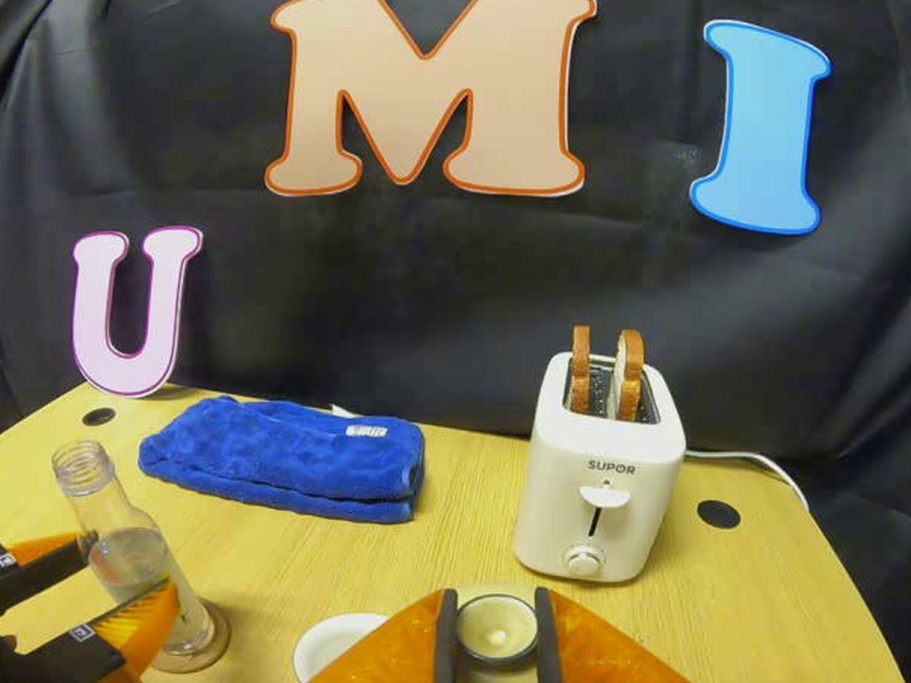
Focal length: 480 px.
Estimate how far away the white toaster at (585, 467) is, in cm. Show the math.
Real span: about 11.6 cm
Endpoints: (528, 458), (673, 483)
Apparent span = sqrt((673 - 528)^2 + (483 - 458)^2) = 147 px
Depth = focal length * real span / apparent span = 480 * 11.6 / 147 = 37.9 cm
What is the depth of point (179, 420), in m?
0.514
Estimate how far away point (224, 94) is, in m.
0.455
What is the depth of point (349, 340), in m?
0.651
